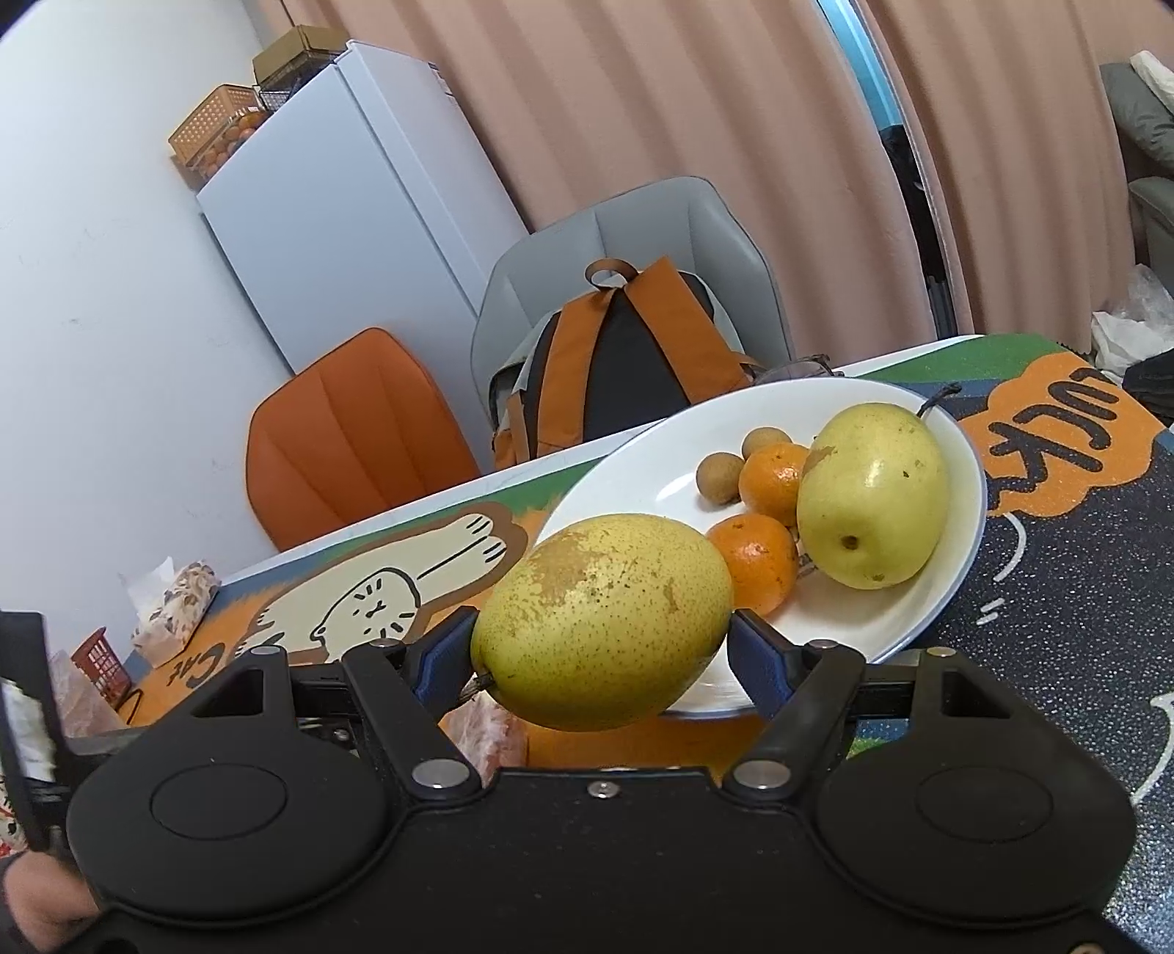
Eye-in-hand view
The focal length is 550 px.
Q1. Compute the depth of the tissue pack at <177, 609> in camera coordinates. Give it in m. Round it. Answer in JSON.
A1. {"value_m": 0.51}

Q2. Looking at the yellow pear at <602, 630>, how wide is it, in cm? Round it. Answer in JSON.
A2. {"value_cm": 6}

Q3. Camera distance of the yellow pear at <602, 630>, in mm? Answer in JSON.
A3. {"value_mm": 115}

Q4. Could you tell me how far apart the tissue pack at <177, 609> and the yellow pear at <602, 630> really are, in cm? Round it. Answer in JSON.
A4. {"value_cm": 66}

